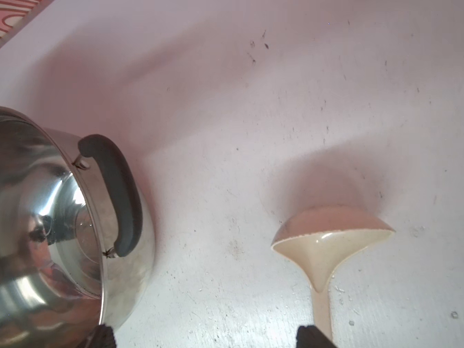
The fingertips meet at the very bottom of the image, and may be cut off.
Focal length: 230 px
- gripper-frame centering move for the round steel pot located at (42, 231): 0.257 m left; 0.101 m down
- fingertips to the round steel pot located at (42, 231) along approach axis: 0.237 m
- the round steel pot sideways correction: 0.257 m left
